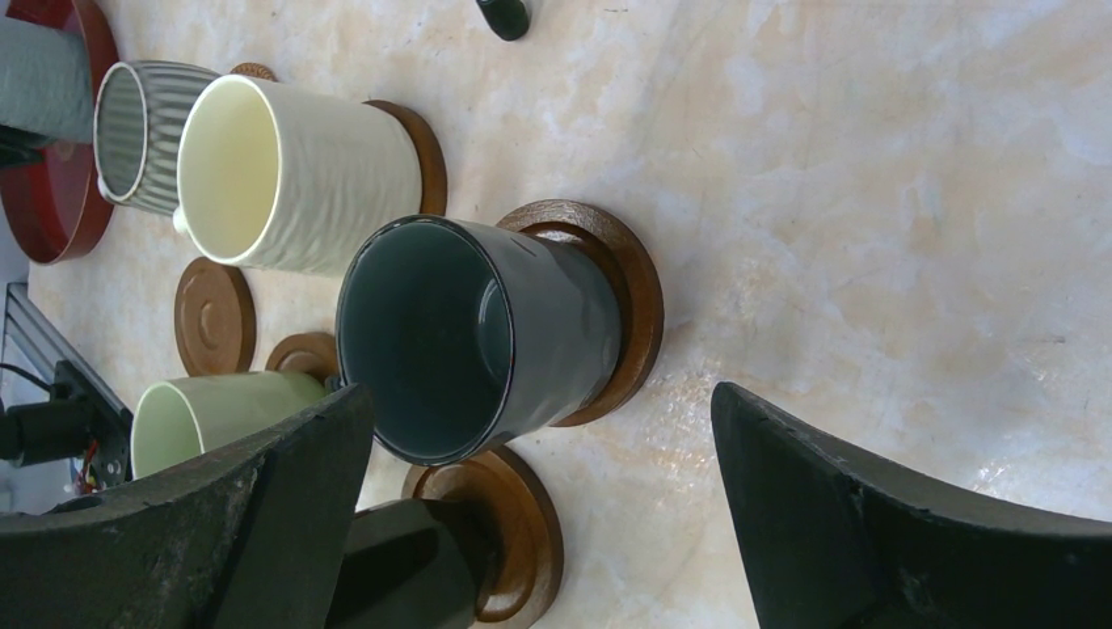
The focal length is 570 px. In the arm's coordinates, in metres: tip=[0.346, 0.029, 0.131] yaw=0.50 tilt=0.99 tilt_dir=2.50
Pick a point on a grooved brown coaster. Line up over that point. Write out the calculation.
Grooved brown coaster: pixel (573, 223)
Where the gripper would land: (689, 363)
Offset right in the image ~ -0.051 m
Offset up in the image ~ 0.065 m
Image right, in the arm's axes = (cos(yaw), sin(yaw)) = (cos(0.50), sin(0.50)) = (0.878, 0.479)
Image up, in the arm's axes = (-sin(yaw), cos(yaw)) = (-0.479, 0.878)
Move = offset right * image right + offset up * image up = -0.051 * (0.878, 0.479) + 0.065 * (-0.479, 0.878) = (-0.076, 0.033) m
Goal = tip + move = (0.346, 0.029) + (-0.076, 0.033) = (0.270, 0.062) m
Length of the move = sqrt((-0.076)**2 + 0.033**2) = 0.083 m
Lined up before moving (within 0.02 m)? 0.083 >= 0.02, so no
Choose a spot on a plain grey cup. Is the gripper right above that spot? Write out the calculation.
Plain grey cup: pixel (480, 326)
Where the gripper would land: (689, 363)
Offset right in the image ~ -0.099 m
Offset up in the image ~ 0.015 m
Image right, in the arm's axes = (cos(yaw), sin(yaw)) = (cos(0.50), sin(0.50)) = (0.878, 0.479)
Image up, in the arm's axes = (-sin(yaw), cos(yaw)) = (-0.479, 0.878)
Move = offset right * image right + offset up * image up = -0.099 * (0.878, 0.479) + 0.015 * (-0.479, 0.878) = (-0.094, -0.034) m
Goal = tip + move = (0.346, 0.029) + (-0.094, -0.034) = (0.252, -0.005) m
Length of the move = sqrt((-0.094)**2 + (-0.034)**2) = 0.100 m
Lined up (within 0.02 m)? 0.100 >= 0.02, so no
